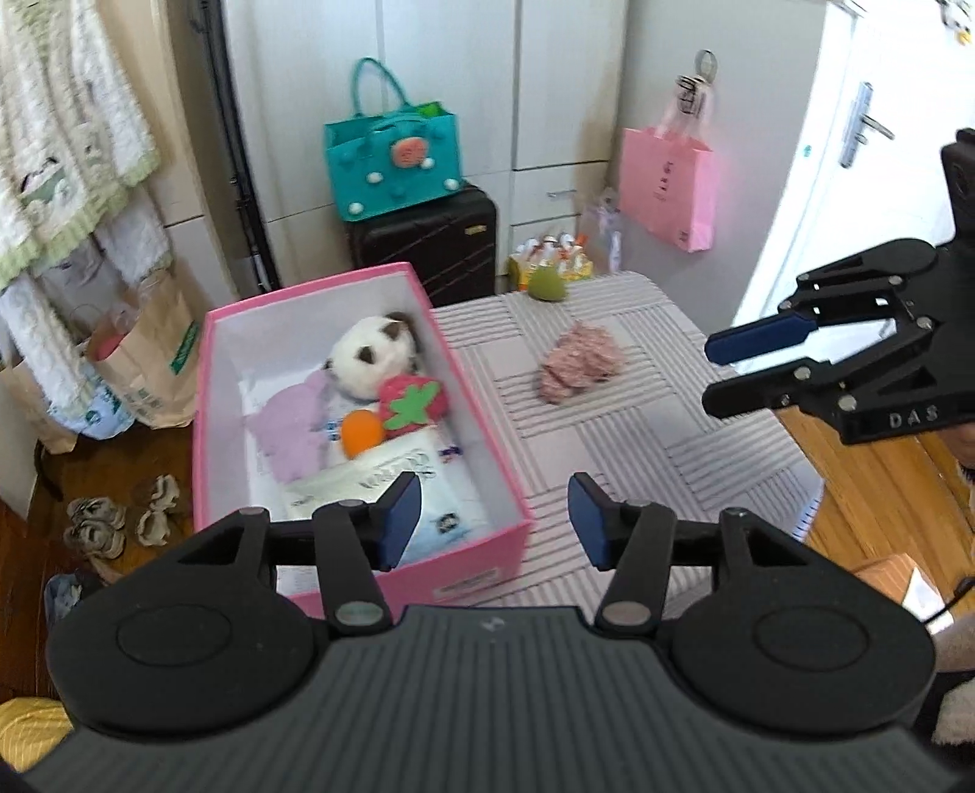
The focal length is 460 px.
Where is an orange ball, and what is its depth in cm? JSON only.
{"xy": [361, 429], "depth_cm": 36.2}
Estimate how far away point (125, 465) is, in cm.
106.6
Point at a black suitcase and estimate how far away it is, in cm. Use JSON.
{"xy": [426, 244], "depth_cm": 100.4}
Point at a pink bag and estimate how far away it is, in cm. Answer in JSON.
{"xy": [667, 182], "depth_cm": 99.8}
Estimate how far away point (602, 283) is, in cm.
60.0
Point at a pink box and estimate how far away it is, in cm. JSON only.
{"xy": [487, 438], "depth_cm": 29.7}
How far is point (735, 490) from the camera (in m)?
0.382
